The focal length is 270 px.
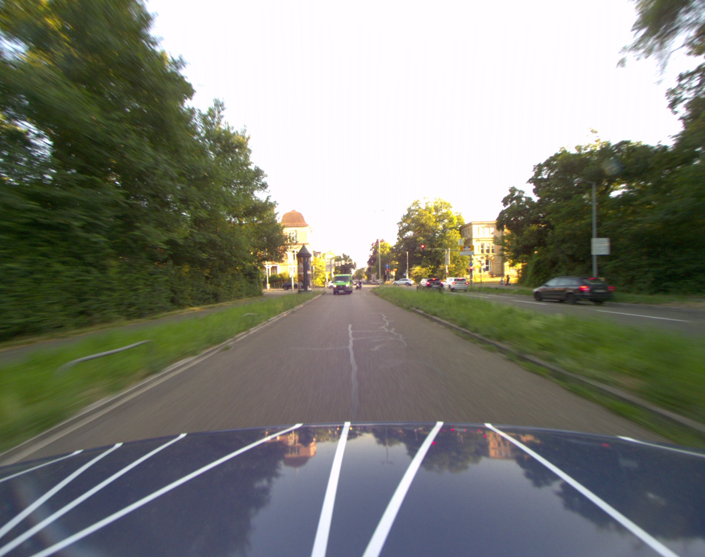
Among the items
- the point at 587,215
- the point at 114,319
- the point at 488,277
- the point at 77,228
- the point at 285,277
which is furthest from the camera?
the point at 488,277

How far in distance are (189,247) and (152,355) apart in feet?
36.8

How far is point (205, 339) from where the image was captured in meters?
6.44

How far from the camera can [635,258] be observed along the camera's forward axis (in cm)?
1806

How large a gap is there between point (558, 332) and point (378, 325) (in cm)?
518

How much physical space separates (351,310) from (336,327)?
18.0 feet

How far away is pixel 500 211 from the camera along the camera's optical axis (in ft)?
90.2

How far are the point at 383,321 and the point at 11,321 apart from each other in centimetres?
1044

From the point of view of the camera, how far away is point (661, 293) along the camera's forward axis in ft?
55.8

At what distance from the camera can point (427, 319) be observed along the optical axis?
35.2 feet

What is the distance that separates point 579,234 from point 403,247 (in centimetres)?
5818

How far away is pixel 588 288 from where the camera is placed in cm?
1371

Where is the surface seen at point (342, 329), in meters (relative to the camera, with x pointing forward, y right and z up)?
(9.08, -0.35, -1.72)

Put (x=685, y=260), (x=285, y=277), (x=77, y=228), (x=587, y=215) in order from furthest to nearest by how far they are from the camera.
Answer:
1. (x=285, y=277)
2. (x=587, y=215)
3. (x=685, y=260)
4. (x=77, y=228)

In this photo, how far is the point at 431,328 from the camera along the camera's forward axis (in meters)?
9.08

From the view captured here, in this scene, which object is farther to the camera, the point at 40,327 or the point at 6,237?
the point at 40,327

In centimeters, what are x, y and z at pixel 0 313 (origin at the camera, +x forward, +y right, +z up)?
(603, -797, -79)

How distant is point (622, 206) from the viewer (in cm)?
1963

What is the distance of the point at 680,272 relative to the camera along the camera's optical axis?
16.0m

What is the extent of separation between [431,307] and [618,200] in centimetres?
1679

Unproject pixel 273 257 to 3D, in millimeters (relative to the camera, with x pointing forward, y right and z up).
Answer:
(26496, -7677, 2042)

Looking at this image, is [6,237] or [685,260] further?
[685,260]

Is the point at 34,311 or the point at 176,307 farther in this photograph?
the point at 176,307
